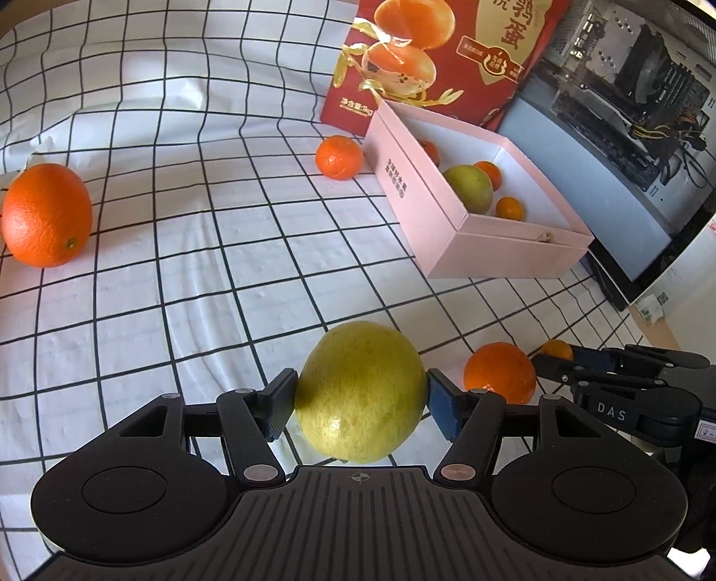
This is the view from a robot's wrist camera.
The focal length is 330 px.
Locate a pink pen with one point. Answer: No pink pen in view, so I can't say.
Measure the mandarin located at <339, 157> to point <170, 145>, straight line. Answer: 0.172 m
